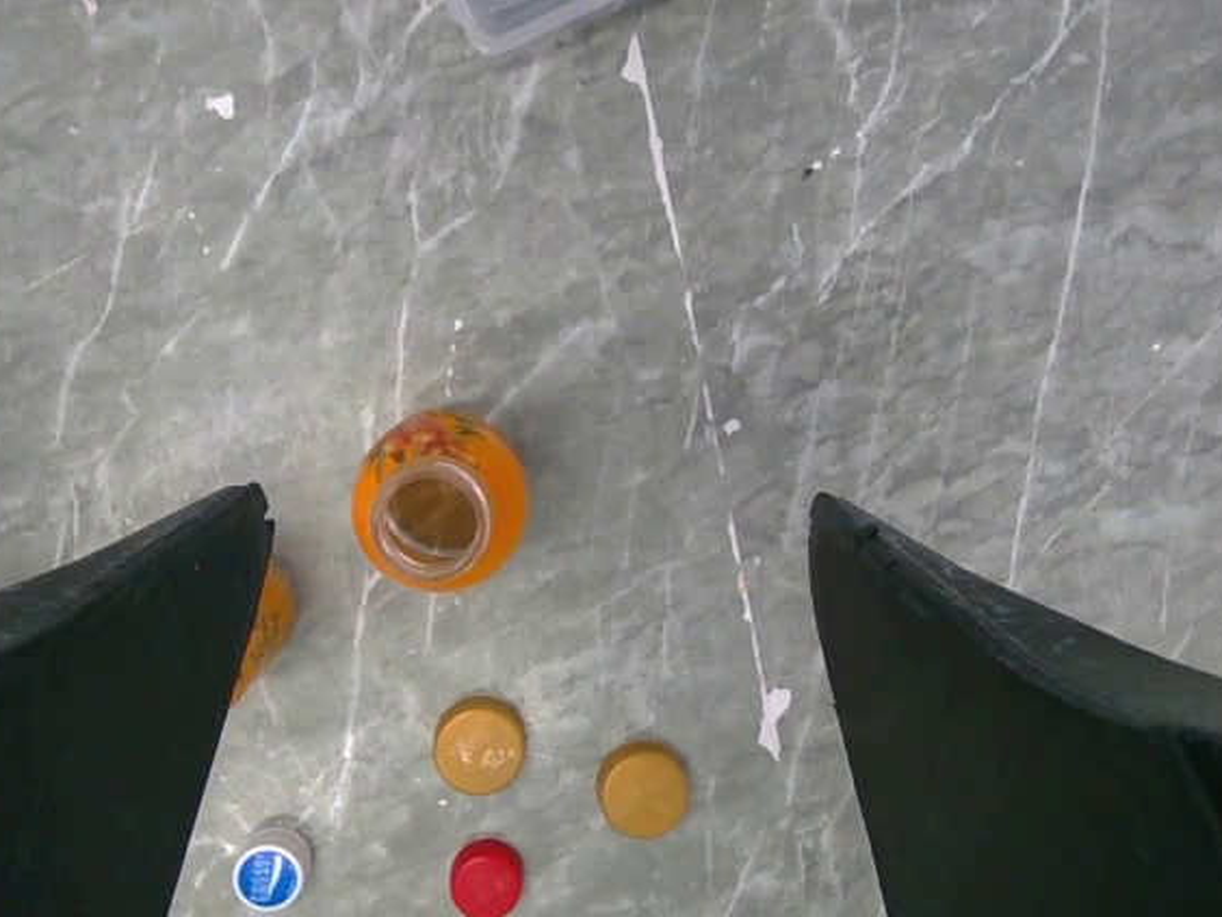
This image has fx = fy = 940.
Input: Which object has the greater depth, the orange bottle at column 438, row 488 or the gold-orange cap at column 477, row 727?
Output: It would be the gold-orange cap.
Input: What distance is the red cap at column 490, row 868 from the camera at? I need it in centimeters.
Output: Around 40.2cm.
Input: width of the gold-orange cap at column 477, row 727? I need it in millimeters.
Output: About 39mm across.
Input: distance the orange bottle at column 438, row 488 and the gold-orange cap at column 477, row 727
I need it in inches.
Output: Close to 5.8in.
